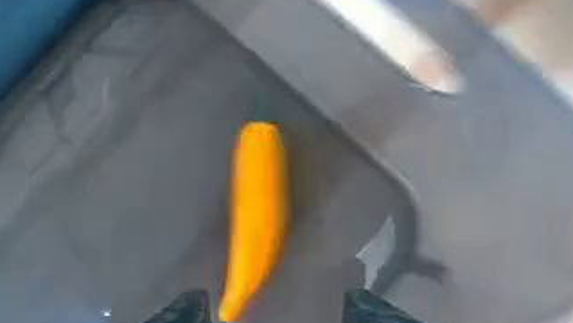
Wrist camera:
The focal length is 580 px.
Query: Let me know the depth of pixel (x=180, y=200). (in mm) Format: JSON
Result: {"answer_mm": 177}
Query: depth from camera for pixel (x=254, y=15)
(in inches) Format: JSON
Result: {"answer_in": 7.3}
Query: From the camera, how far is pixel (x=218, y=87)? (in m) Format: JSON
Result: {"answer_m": 0.182}
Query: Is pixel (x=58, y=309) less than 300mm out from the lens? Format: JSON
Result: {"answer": true}
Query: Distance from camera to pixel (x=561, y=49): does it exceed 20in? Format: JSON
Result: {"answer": false}
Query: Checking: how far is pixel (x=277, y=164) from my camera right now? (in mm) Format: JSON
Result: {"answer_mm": 173}
